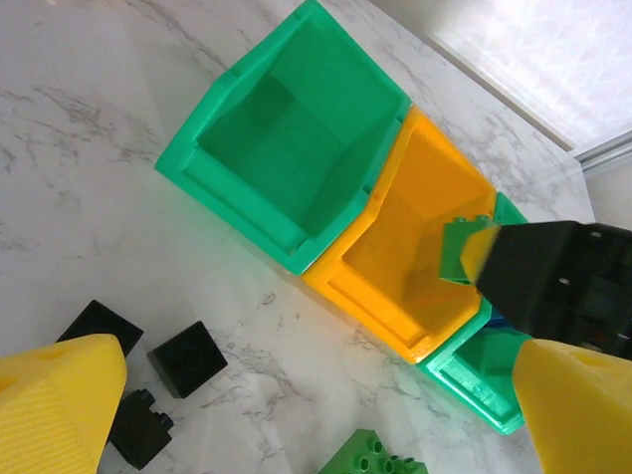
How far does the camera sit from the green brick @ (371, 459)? 27 centimeters, roughly.
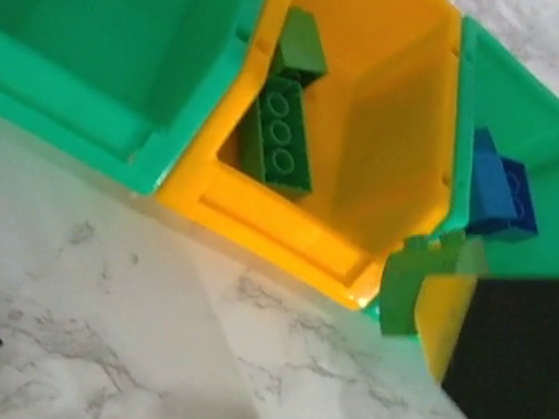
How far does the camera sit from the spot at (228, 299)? 30 centimeters, roughly.
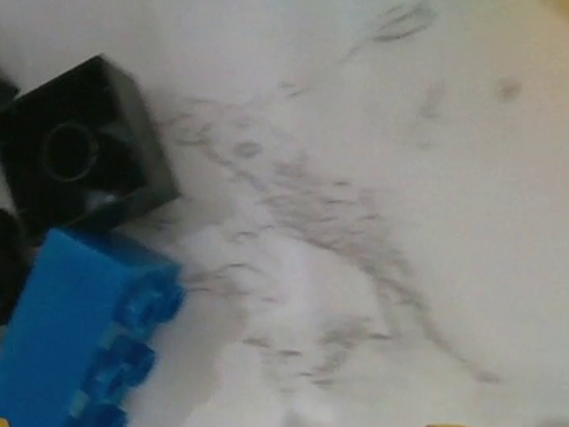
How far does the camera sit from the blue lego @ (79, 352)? 12 centimeters, roughly.
